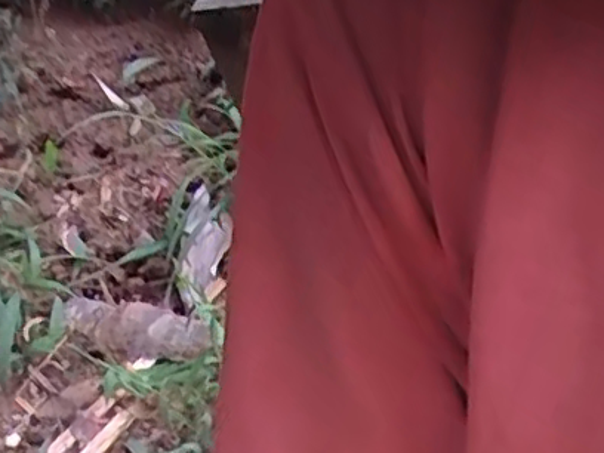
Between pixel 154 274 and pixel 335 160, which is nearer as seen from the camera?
pixel 335 160

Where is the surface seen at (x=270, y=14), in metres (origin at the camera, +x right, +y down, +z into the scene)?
(-0.011, -0.074, 0.295)

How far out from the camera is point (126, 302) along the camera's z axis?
1287 millimetres

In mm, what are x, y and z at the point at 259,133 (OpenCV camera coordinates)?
(-15, -33, 302)

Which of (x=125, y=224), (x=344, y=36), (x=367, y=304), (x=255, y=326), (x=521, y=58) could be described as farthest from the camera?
(x=125, y=224)

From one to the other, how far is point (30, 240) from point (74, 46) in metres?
0.712

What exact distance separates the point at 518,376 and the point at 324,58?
0.377 feet

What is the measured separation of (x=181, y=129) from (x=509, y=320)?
139.6 cm

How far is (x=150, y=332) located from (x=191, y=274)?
0.366ft

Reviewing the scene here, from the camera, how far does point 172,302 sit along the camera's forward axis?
1233 mm

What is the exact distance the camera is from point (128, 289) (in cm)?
132.1

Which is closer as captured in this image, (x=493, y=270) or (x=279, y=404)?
(x=493, y=270)

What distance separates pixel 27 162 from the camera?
5.503 ft

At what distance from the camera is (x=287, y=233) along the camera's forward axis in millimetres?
301

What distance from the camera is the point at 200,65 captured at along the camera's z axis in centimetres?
176.3

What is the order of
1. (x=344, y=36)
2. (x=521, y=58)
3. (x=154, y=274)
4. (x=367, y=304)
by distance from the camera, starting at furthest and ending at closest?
(x=154, y=274) → (x=367, y=304) → (x=344, y=36) → (x=521, y=58)

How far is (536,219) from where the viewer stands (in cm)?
23.5

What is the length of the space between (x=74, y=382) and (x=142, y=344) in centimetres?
10.7

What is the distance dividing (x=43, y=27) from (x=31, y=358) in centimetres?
113.5

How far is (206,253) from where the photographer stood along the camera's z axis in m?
1.298

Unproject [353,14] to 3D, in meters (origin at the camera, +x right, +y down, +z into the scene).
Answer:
(0.016, -0.065, 0.260)

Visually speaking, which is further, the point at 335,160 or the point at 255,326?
the point at 255,326

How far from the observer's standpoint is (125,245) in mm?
1414
